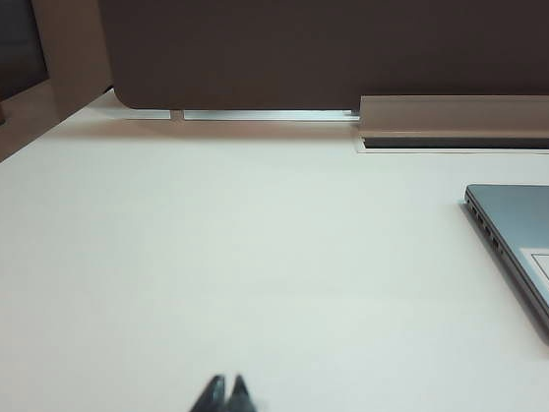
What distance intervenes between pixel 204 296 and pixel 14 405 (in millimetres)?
146

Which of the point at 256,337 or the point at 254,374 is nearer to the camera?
the point at 254,374

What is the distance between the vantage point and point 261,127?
0.759m

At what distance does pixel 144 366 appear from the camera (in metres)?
0.302

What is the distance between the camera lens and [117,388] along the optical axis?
28.6 centimetres

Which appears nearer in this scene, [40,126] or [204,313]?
[204,313]

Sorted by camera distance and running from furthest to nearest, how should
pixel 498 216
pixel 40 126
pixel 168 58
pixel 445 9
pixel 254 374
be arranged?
1. pixel 40 126
2. pixel 168 58
3. pixel 445 9
4. pixel 498 216
5. pixel 254 374

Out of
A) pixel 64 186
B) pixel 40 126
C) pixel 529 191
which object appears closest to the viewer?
pixel 529 191

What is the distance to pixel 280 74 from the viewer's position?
2.385 feet

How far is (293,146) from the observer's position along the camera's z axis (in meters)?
0.679

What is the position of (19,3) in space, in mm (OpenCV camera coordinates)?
(-1962, -1558, 3457)

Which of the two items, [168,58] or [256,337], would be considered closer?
[256,337]

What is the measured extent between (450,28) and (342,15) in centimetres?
16.1

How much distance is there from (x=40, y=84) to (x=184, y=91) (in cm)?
361.9

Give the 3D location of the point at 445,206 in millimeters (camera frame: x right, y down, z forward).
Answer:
(190, 1, 499)

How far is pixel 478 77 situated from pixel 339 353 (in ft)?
1.883

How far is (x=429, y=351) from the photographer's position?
31.1 centimetres

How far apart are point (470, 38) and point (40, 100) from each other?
359.8 cm

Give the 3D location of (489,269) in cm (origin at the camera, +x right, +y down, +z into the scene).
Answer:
(18.9, 5.6, 39.5)

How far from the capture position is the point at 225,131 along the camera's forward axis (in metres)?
0.740

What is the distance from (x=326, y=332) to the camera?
1.077 feet

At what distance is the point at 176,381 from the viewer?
0.954 ft

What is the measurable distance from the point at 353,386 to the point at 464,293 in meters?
0.140
